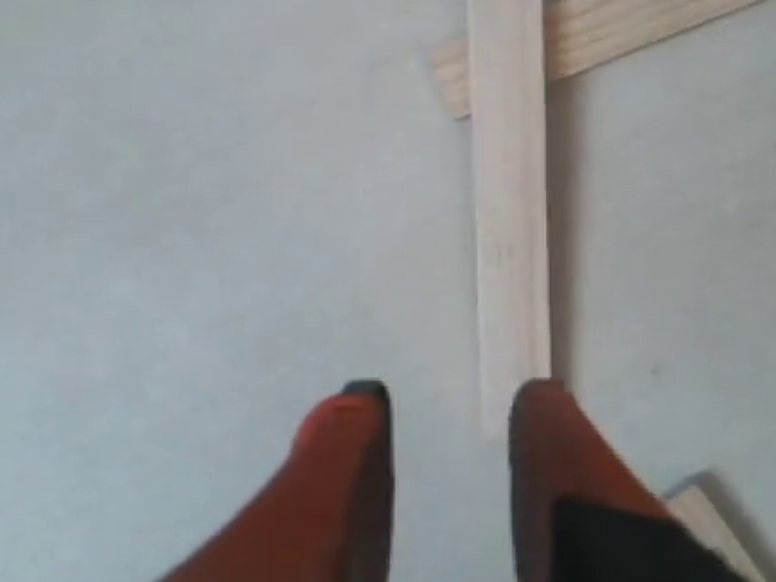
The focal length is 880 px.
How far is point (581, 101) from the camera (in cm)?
21.4
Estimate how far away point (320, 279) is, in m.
0.22
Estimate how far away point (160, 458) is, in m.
0.22
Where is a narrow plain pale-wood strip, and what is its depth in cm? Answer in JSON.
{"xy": [507, 24], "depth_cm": 20.2}
